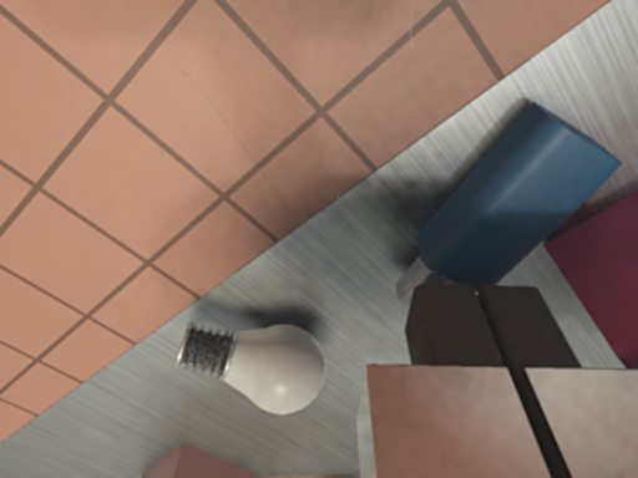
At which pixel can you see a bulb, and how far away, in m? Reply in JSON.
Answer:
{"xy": [259, 364], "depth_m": 0.100}

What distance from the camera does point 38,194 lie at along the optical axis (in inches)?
3.65

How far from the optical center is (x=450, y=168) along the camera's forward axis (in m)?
0.09

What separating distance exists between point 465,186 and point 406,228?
0.055 feet

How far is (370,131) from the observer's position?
8.3 cm

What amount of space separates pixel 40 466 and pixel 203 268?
0.409ft

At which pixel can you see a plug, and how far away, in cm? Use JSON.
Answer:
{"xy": [509, 203], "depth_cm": 7.7}

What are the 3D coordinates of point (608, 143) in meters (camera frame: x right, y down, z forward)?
(0.056, -0.018, 0.083)

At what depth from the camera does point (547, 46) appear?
0.241 feet

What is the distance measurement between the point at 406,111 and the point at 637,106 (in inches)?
1.64

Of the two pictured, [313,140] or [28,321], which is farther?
[28,321]

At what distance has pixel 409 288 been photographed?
0.10 meters

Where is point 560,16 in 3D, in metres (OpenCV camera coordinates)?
(0.039, -0.036, 0.071)

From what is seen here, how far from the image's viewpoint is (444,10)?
7.1 cm

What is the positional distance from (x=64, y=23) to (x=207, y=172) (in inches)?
1.34

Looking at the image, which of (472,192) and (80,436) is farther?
(80,436)

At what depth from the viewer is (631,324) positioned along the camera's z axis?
0.07 metres

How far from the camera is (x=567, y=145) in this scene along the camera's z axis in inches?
2.78
